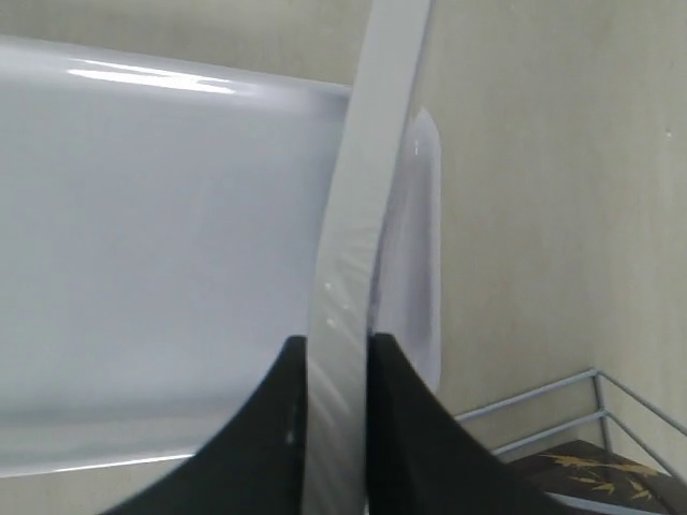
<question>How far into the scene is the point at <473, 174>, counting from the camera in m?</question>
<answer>0.335 m</answer>
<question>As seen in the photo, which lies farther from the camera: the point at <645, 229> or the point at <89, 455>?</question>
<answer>the point at <645, 229></answer>
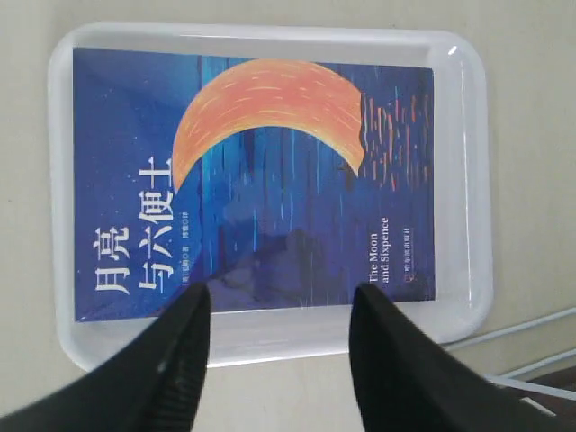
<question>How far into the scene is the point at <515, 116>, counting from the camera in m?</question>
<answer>0.305 m</answer>
